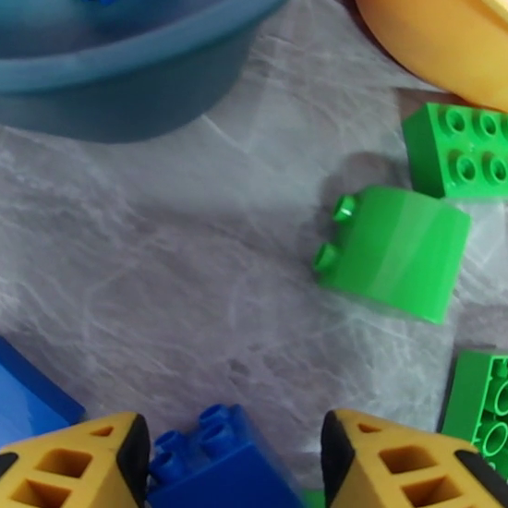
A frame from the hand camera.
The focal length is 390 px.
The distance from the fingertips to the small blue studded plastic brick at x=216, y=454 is 0.012 meters.
